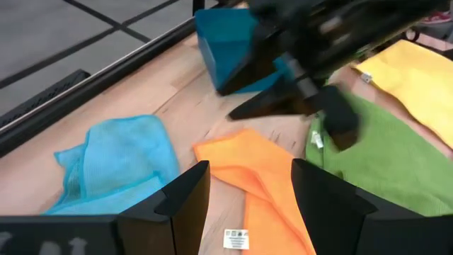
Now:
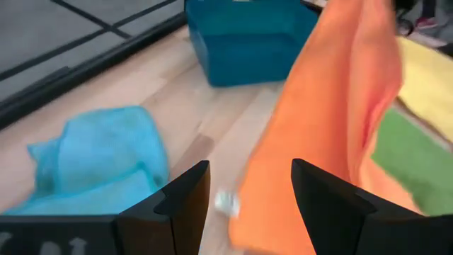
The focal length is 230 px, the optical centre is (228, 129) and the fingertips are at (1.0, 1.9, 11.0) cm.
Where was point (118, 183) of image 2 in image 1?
[135, 189]
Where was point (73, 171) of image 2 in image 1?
[95, 177]
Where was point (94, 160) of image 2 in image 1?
[114, 167]
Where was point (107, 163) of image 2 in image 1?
[126, 170]
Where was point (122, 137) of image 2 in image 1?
[137, 145]
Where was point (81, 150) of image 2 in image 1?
[102, 157]
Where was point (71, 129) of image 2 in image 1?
[92, 138]
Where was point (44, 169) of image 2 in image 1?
[71, 176]
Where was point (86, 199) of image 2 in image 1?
[107, 203]
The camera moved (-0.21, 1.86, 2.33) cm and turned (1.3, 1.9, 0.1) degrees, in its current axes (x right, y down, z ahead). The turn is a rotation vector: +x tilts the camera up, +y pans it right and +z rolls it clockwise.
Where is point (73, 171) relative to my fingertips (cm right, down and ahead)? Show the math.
Match in image 1: (95, 177)
Lens distortion: small
Without the rotation = (95, 177) rotated by (-1.3, -1.9, -0.1) degrees = (84, 184)
Disparity in y = 184 - 171 = 13 px
Pixels from centre = 184 - 129 = 55 px
Depth = (focal length · move down - pixels from centre · move ahead) / disparity = (230 · 1.86 - 55 · 2.33) / 13 = (427.8 - 128.15) / 13 = 299.65 / 13 = 23.0 cm
Right of the camera ≈ -15.7 cm
Down from the camera ≈ 4.2 cm
Offset = (right, down, depth) - fingertips = (-15.7, 4.2, 23.0) - (1.0, 1.9, 11.0) = (-16.7, 2.3, 12.0) cm
If I closed now, would that point be between the fingertips? no
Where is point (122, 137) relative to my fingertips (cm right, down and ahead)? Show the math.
Match in image 1: (137, 145)
Lens distortion: small, but the shift is too small to rely on once the turn is undone
Depth ≈ 27.3 cm
Right of the camera = (x - centre x) · depth / focal length = (122 - 228) · 27.3 / 230 = -12.6 cm
Down from the camera = (y - centre y) · depth / focal length = (137 - 129) · 27.3 / 230 = 0.9 cm
Offset = (right, down, depth) - fingertips = (-12.6, 0.9, 27.3) - (1.0, 1.9, 11.0) = (-13.6, -1.0, 16.3) cm
If I closed now, would that point be between the fingertips? no
